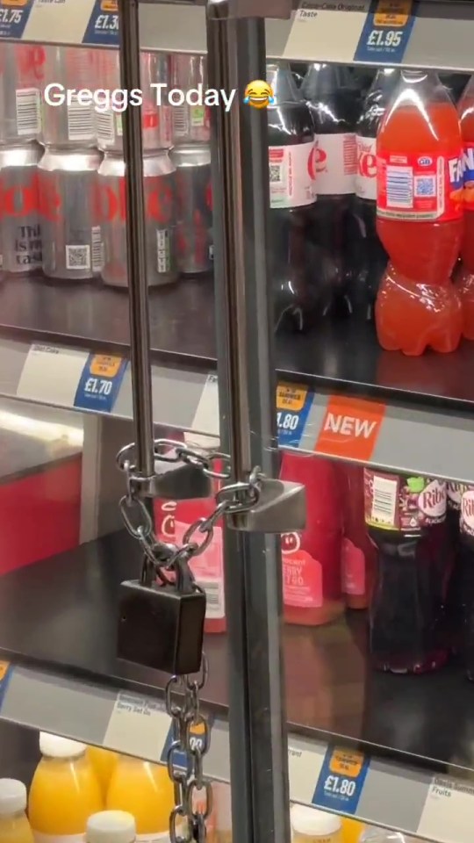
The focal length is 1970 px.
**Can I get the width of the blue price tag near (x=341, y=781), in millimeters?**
Something like 34 millimeters.

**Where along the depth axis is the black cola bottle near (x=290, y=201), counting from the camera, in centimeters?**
161.4 centimeters from the camera.

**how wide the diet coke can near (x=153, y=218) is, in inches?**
2.7 inches

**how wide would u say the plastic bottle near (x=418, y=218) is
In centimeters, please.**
Close to 6.6 centimeters.

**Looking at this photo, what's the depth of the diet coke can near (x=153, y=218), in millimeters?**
The camera is 1751 millimeters from the diet coke can near (x=153, y=218).

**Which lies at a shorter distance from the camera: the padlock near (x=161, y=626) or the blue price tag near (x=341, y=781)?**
The padlock sits closer.

